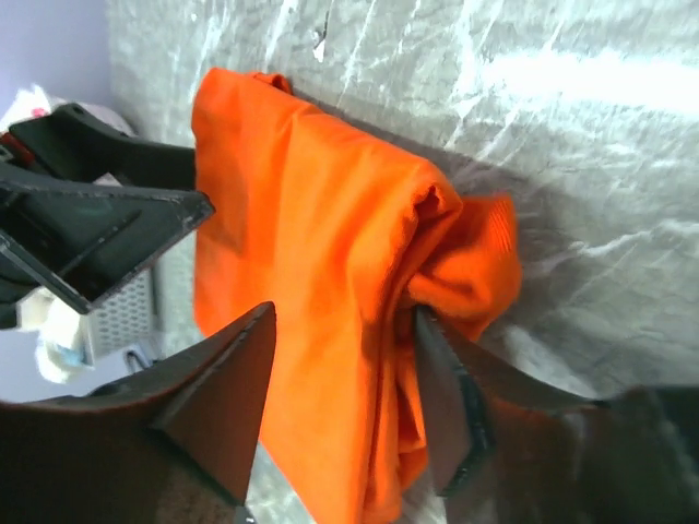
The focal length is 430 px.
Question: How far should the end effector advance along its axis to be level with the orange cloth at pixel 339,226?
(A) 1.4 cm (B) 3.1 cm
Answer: B

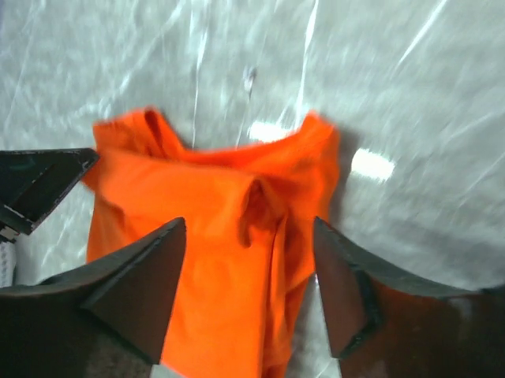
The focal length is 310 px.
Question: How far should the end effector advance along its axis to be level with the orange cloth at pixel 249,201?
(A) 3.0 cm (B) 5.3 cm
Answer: A

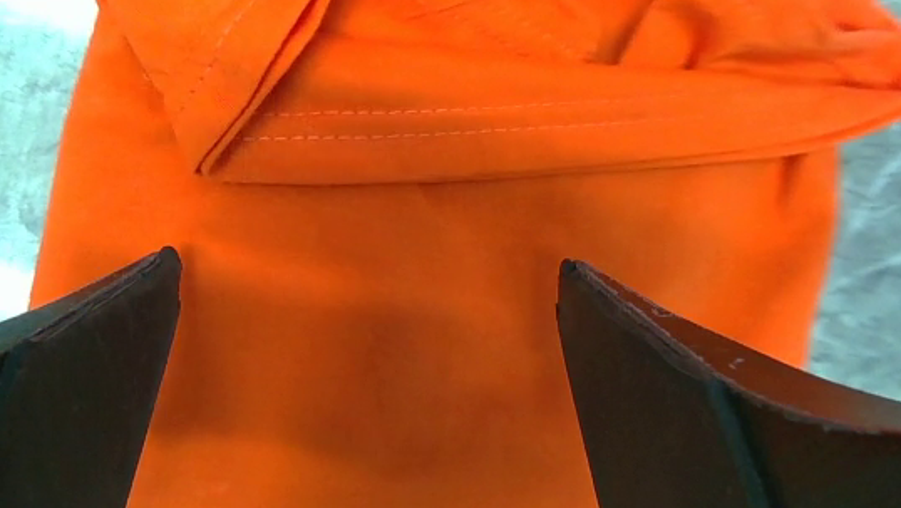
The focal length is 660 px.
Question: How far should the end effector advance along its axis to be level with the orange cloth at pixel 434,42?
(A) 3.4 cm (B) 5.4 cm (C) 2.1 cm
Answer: B

